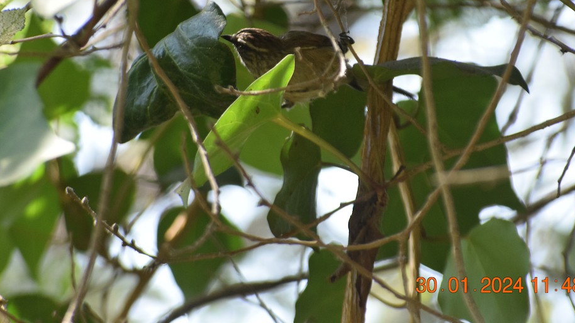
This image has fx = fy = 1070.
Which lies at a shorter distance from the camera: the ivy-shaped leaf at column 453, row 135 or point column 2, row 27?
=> point column 2, row 27
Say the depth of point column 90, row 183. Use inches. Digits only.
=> 30.8
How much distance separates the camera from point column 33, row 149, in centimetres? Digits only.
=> 42.0
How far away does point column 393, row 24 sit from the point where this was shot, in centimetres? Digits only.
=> 62.9
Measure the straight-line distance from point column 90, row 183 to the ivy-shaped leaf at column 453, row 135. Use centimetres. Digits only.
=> 27.1
